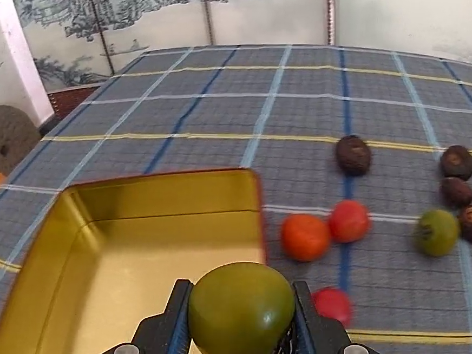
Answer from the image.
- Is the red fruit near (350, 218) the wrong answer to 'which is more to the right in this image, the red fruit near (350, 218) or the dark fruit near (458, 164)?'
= yes
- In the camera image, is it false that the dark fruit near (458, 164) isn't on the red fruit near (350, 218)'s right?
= yes
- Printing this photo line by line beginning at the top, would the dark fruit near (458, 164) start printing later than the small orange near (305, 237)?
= no
